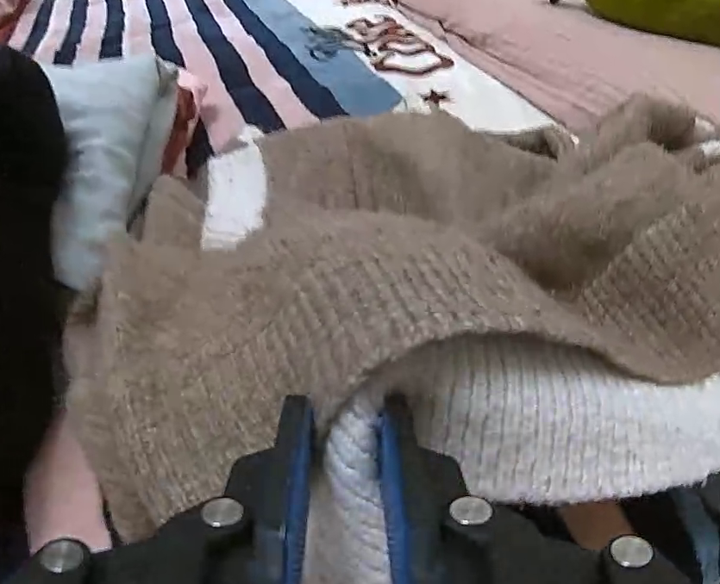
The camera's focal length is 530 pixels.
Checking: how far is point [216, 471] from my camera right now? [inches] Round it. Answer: 5 in
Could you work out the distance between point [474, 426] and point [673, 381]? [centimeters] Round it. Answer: 6 cm
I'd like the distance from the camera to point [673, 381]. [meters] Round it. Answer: 0.13 m
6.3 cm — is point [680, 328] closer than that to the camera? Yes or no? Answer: No
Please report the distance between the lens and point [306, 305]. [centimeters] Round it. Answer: 13 cm
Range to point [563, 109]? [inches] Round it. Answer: 18 in
